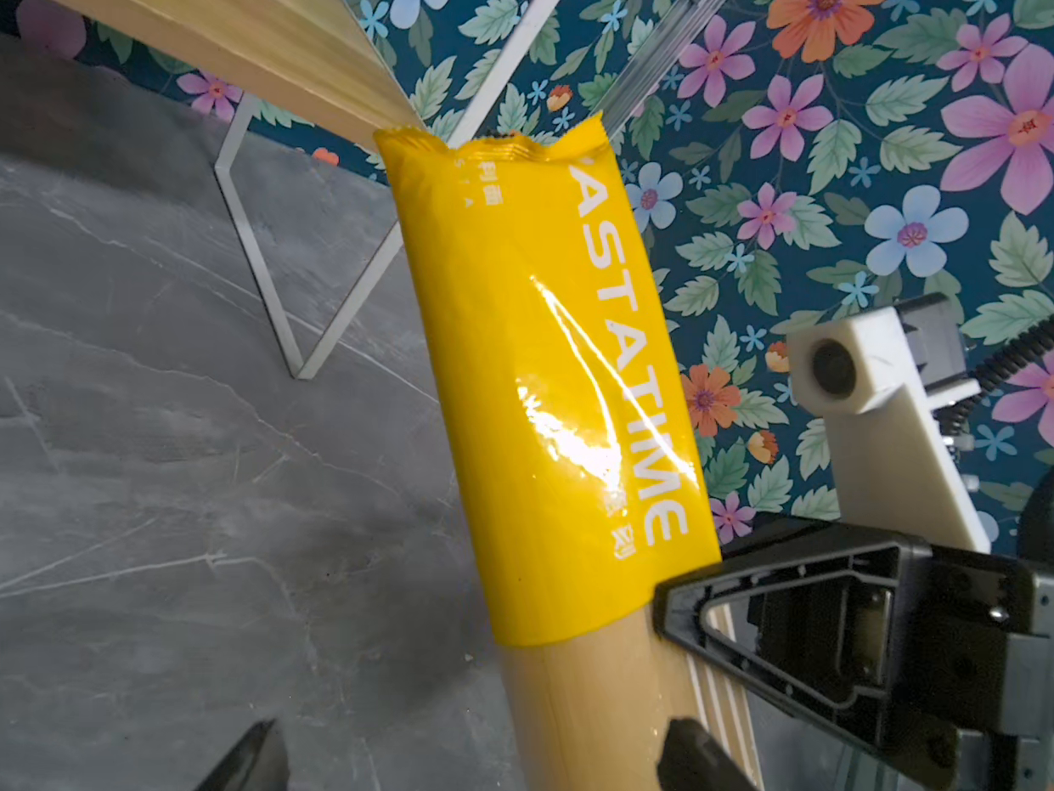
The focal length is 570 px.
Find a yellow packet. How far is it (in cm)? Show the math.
Pixel: (544, 324)
Opposite edges: (500, 139), (615, 620)
Size in pixels = √((615 − 500)² + (620 − 139)²) = 495 px
Real size ≈ 14.0 cm
Distance = focal length × real size ÷ size in pixels = 570 × 14.0 ÷ 495 = 16.1 cm
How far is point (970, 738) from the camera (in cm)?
14.7
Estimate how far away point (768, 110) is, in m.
0.684
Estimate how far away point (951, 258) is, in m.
0.584
